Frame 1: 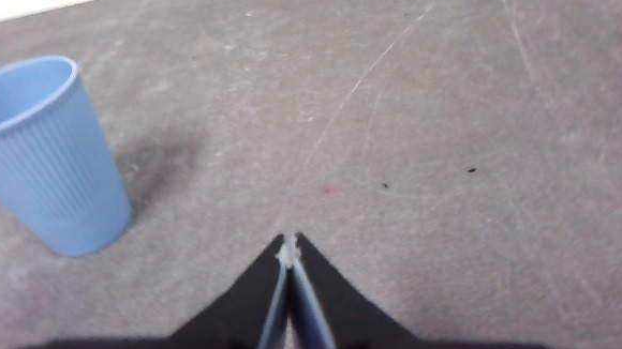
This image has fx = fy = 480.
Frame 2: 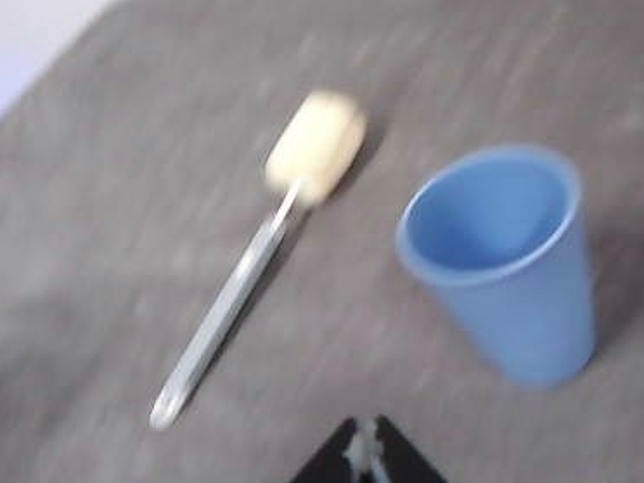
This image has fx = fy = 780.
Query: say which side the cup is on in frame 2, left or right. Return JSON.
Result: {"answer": "right"}
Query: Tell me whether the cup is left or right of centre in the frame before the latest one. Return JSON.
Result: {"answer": "left"}
